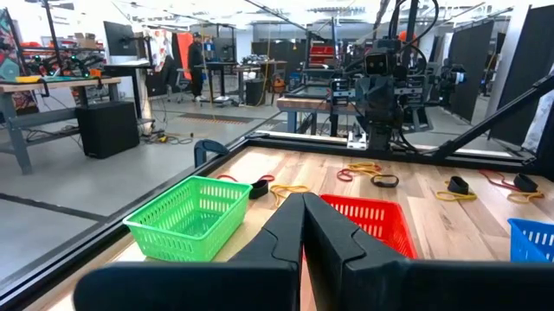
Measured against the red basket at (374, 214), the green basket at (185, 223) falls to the left in the image.
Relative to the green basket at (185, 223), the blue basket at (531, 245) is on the right in the image.
